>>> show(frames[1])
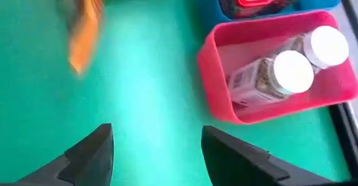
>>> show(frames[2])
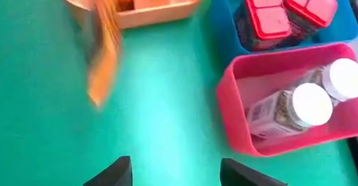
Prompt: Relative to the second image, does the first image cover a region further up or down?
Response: down

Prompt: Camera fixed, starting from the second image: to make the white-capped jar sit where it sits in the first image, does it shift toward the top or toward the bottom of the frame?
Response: toward the top

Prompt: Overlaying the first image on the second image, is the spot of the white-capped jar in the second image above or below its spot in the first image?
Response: below

